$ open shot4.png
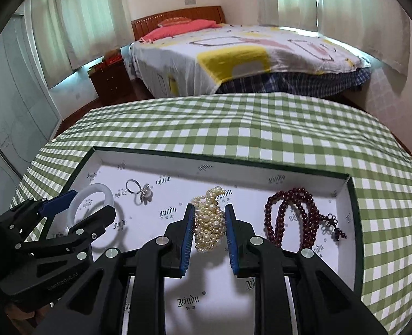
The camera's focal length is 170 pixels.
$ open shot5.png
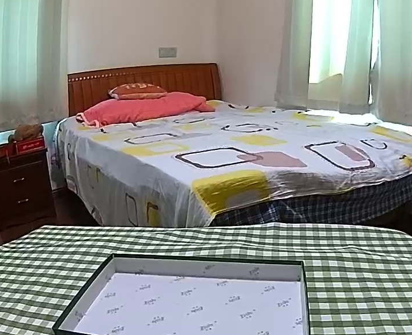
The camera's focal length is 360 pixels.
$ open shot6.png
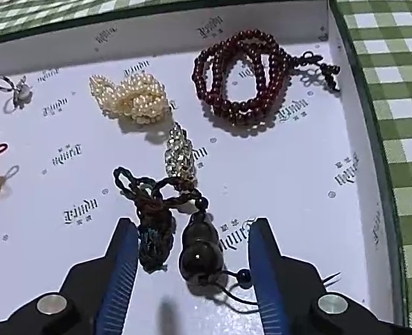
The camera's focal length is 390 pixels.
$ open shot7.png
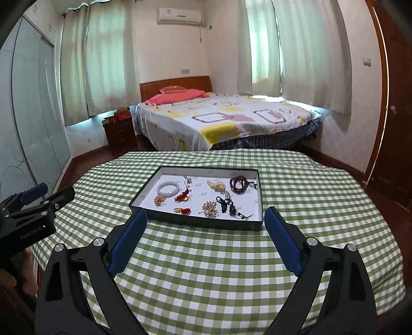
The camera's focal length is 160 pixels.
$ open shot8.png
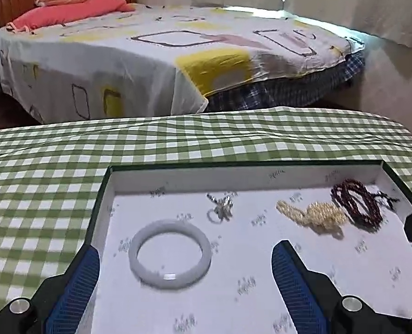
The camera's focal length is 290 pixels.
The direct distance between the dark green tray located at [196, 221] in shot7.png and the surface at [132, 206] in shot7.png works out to 17 cm.
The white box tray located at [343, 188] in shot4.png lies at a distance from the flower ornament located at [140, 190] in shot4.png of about 23 cm.
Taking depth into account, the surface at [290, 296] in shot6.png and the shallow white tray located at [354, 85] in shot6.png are 12 cm apart.
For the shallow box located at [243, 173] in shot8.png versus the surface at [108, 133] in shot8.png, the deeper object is the surface at [108, 133] in shot8.png.
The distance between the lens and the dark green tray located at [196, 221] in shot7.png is 34 cm.
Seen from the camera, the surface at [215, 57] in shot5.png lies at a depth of 330 cm.
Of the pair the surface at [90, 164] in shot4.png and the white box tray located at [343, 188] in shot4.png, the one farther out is the surface at [90, 164] in shot4.png.
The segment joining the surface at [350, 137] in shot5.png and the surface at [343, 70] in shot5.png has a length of 69 cm.
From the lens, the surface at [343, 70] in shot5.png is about 200 cm away.
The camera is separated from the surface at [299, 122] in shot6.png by 20 cm.
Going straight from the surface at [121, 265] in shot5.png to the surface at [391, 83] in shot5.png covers 175 cm.
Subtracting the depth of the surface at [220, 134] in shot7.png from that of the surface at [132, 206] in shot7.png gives -44 cm.
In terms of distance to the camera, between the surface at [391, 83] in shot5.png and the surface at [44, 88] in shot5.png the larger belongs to the surface at [44, 88] in shot5.png.
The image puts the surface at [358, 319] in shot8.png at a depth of 7 cm.
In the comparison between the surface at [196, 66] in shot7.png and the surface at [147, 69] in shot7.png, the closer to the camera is the surface at [147, 69] in shot7.png.
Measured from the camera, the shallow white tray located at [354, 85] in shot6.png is 17 cm away.
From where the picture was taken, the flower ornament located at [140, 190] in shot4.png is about 19 cm away.
